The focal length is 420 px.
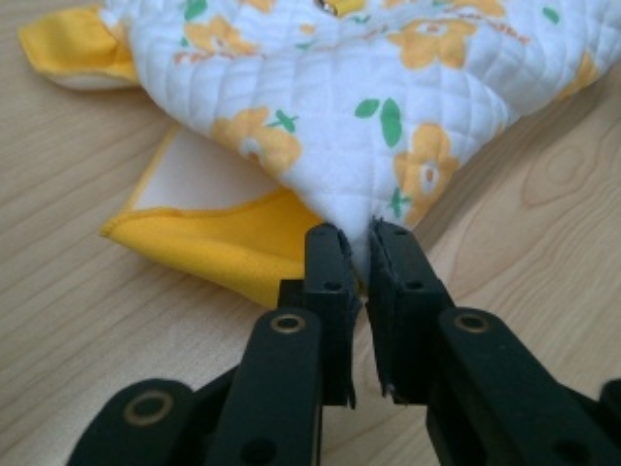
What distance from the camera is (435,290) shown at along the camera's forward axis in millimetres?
75

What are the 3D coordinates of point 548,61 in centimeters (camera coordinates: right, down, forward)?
(8.2, -5.9, 14.4)

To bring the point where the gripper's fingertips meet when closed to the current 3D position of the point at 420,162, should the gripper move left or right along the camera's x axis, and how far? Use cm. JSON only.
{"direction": "right", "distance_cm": 2.0}

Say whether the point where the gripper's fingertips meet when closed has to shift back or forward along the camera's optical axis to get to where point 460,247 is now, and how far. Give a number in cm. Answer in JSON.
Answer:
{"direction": "forward", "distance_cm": 4.4}

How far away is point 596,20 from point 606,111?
5.6 cm

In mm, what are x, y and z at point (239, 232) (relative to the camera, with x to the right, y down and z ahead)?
(-24, 0, 141)

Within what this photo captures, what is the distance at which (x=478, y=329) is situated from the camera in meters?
0.069

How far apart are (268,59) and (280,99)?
1.16 inches

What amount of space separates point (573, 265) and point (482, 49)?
89mm

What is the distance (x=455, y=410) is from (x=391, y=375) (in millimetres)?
13

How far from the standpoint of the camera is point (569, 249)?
0.162 m

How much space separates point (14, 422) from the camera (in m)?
0.119

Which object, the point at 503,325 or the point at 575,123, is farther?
the point at 575,123

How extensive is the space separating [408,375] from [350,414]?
5.7 centimetres

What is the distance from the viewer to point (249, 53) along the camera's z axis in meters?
0.162

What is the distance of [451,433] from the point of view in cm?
6.9

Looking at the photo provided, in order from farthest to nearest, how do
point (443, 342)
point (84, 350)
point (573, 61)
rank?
point (573, 61), point (84, 350), point (443, 342)

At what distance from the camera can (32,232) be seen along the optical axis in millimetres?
146

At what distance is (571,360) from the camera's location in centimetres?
14.1

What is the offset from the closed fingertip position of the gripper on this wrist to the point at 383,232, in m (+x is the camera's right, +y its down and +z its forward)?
(0.006, -0.008, -0.018)

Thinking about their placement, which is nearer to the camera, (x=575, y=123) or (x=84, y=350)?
(x=84, y=350)

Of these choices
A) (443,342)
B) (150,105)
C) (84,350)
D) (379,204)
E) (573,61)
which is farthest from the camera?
(150,105)

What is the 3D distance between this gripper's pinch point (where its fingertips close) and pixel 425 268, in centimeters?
3.4

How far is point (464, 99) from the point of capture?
0.125m

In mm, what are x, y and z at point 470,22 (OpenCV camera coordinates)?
(50, -66, 130)

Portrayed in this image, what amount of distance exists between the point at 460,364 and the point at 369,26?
14.4cm
